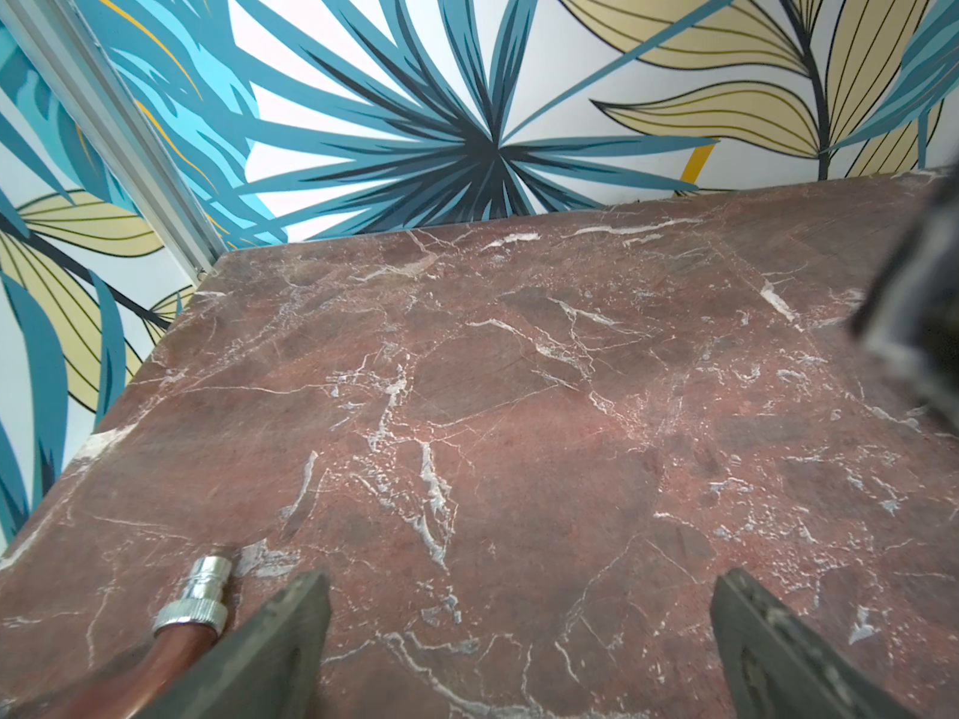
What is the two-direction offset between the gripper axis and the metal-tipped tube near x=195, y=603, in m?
0.135 m to the left, 0.073 m down

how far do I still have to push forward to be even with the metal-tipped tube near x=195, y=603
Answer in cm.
4.4 cm

